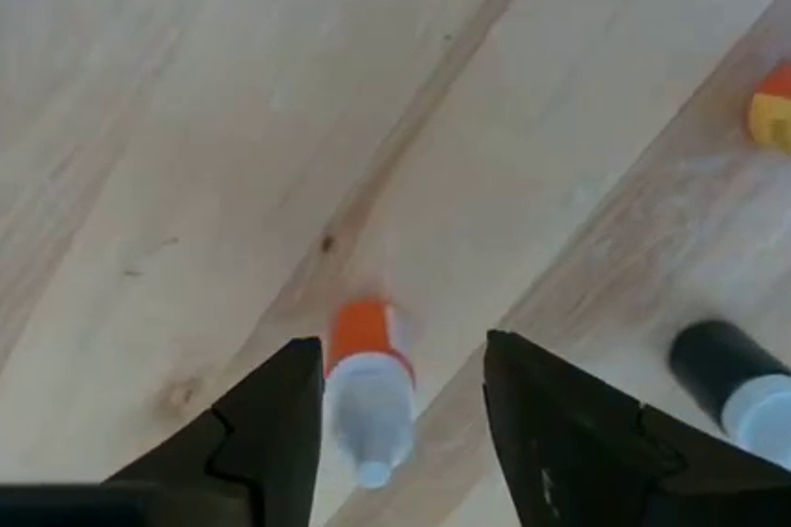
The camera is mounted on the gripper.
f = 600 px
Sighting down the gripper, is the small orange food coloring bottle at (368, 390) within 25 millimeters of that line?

Yes

